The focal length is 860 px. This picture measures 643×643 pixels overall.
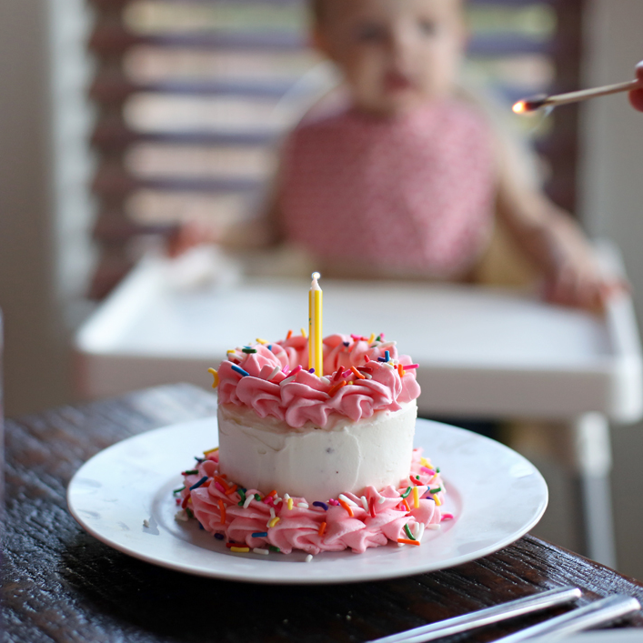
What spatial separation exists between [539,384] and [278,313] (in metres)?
0.45

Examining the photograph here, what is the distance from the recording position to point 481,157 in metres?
1.61

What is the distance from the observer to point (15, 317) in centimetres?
222

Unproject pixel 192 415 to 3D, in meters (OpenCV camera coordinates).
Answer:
(-0.13, 0.09, 0.85)

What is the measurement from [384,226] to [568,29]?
0.77 meters

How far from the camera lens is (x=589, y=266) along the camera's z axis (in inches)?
56.5

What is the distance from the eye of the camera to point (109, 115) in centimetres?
223

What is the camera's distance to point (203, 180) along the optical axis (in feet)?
7.18

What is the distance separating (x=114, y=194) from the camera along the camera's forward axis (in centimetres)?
223

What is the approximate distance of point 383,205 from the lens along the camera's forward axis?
5.21ft

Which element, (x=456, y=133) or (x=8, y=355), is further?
(x=8, y=355)

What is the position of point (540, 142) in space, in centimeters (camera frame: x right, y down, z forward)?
(52, -42, 202)

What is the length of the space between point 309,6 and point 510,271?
65cm

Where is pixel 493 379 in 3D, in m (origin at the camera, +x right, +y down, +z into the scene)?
(0.22, 0.07, 1.09)

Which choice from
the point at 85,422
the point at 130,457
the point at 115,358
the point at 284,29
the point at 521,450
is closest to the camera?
the point at 130,457

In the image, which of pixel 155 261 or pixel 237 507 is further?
pixel 155 261

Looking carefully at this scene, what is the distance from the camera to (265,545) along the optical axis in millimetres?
549

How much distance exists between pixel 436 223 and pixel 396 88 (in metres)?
0.25

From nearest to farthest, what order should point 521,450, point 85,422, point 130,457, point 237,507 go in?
point 237,507
point 130,457
point 85,422
point 521,450

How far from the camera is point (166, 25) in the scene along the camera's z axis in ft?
7.15

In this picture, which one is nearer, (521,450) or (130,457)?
(130,457)

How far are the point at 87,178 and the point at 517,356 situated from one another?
1468mm

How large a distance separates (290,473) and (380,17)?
1105 millimetres
